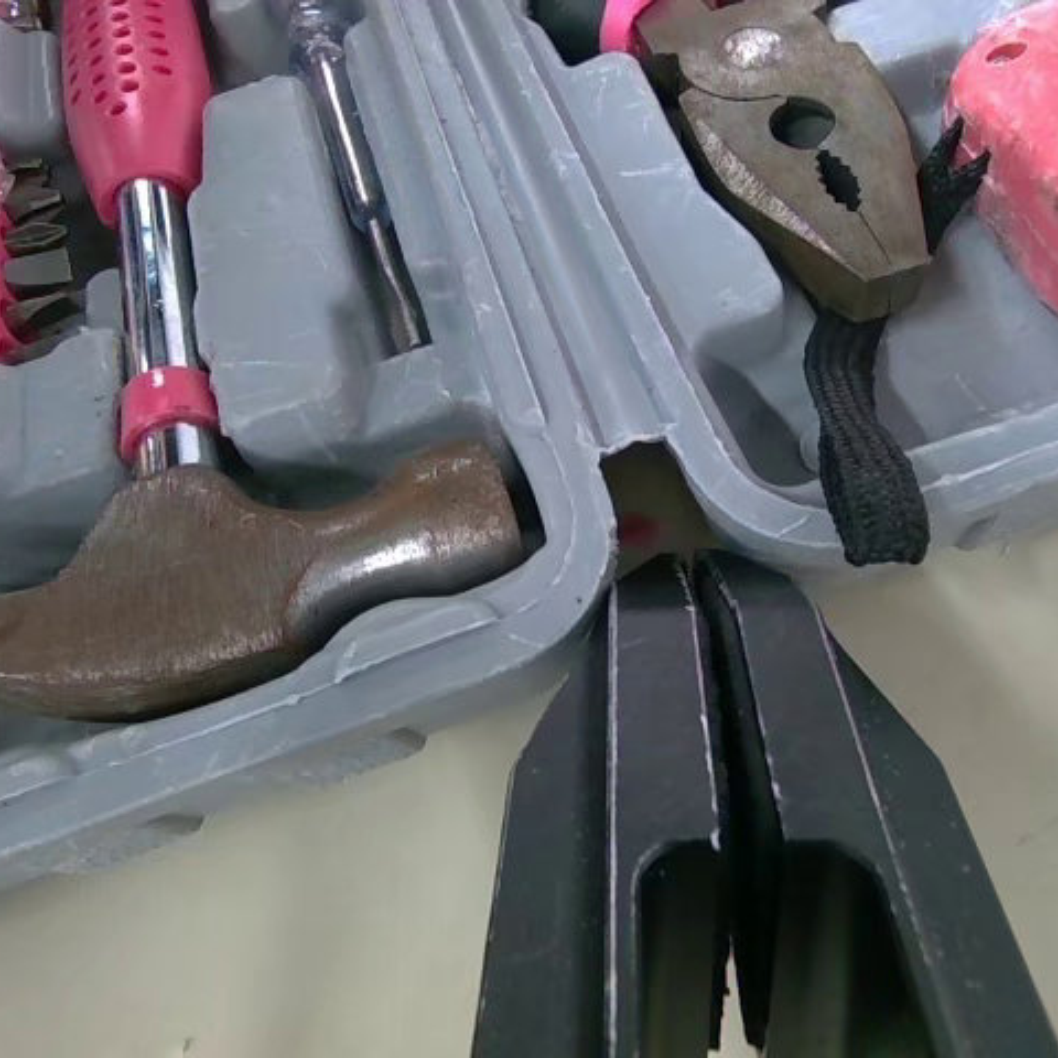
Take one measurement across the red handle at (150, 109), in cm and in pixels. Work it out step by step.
Real size ≈ 2.0 cm
Edge pixels: (66, 115), (204, 106)
Apparent size = √((204 − 66)² + (115 − 106)²) = 138 px
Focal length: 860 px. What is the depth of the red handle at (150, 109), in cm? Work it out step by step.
Distance from the camera = focal length × real size / apparent size = 860 × 2.0 / 138 = 12.5 cm
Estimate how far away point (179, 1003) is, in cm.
8.9
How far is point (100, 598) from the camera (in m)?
0.088
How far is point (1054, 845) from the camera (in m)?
0.087
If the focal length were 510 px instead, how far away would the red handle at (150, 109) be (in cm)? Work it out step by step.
Distance from the camera = focal length × real size / apparent size = 510 × 2.0 / 138 = 7.4 cm
